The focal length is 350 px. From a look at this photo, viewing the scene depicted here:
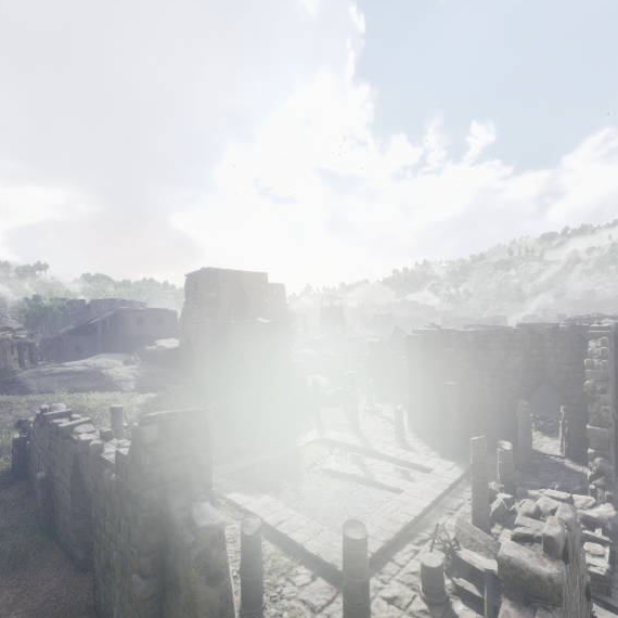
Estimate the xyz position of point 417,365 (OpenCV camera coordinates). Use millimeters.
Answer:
(7327, 3899, 23148)

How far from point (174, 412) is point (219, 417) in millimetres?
17923

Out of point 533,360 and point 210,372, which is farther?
point 210,372

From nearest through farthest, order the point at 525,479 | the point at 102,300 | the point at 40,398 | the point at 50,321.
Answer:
the point at 525,479
the point at 40,398
the point at 102,300
the point at 50,321

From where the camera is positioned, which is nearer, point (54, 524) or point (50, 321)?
point (54, 524)

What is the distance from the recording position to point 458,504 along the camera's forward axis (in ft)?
44.7

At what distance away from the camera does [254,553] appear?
29.2 ft

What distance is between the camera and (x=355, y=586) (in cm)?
651

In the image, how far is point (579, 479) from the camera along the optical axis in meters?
15.4

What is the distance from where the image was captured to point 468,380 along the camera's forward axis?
21241 millimetres

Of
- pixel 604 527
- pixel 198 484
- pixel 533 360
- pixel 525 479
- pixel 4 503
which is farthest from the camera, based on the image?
pixel 533 360

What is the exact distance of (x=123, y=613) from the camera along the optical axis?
6257mm

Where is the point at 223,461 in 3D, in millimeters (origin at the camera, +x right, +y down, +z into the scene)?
(-4504, 8117, 18220)

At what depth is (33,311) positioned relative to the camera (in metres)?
72.2

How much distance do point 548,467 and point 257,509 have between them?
1419 centimetres

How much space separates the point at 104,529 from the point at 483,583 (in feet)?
32.9

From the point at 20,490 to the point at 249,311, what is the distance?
767 inches

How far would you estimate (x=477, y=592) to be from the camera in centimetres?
880

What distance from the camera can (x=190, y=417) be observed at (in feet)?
20.9

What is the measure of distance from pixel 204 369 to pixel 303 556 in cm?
2028

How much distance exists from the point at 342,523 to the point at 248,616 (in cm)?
518

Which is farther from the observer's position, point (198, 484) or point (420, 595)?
point (420, 595)

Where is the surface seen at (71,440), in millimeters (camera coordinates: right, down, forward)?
(-6746, 3766, 9830)
